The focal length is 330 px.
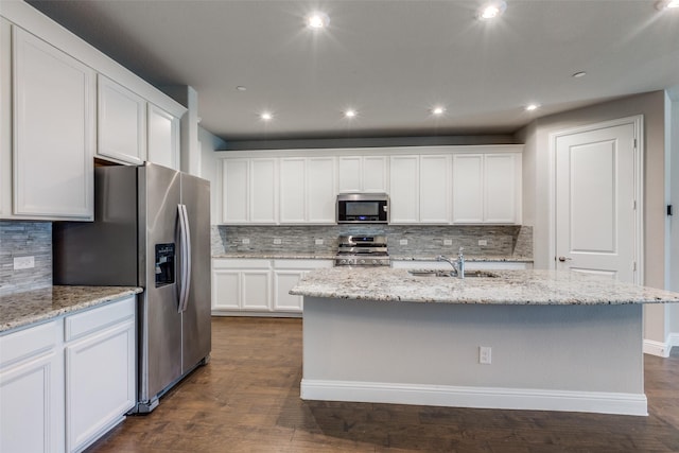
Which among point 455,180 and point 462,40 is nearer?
point 462,40

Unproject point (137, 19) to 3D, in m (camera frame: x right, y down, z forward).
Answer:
(-1.30, -1.33, 2.11)

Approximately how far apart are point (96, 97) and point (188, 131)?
97 cm

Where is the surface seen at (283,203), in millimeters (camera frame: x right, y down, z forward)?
(-820, -344, 4824)

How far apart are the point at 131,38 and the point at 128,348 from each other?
2152mm

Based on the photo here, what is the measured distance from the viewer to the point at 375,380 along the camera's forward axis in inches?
95.1

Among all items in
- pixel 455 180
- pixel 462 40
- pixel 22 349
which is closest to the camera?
pixel 22 349

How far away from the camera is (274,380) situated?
2.75 m

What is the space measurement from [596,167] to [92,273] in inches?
192

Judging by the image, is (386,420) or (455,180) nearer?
(386,420)

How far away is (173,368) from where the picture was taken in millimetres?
2496

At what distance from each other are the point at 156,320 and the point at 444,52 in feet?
9.54

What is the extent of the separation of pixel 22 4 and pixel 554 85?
3977 mm

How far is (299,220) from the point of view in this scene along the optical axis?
190 inches

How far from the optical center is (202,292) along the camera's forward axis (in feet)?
9.63

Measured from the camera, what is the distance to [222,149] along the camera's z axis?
5.12m

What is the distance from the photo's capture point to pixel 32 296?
75.9 inches

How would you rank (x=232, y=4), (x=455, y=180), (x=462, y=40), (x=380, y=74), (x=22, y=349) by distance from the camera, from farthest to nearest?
(x=455, y=180)
(x=380, y=74)
(x=462, y=40)
(x=232, y=4)
(x=22, y=349)

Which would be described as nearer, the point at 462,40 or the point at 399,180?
the point at 462,40

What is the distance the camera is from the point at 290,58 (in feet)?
8.64

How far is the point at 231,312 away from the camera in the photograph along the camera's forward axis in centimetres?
464

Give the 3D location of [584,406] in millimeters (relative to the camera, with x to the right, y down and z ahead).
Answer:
(1692, 1248, 2266)

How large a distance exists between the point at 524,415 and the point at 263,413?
179 centimetres
